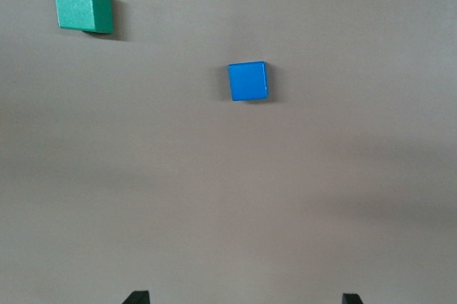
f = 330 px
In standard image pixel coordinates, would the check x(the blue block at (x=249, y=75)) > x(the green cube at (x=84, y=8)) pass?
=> yes
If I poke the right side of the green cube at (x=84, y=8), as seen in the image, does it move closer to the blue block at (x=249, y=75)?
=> no
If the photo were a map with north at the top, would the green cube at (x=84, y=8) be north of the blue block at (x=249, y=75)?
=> yes
